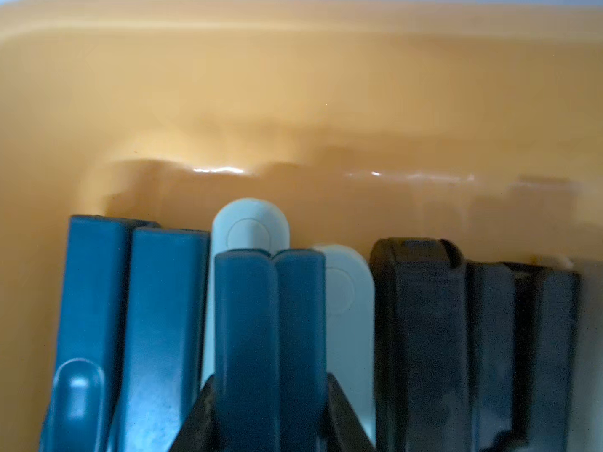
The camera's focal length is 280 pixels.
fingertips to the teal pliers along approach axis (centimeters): 1.2
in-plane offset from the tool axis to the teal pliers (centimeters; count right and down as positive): [2.8, -0.9]
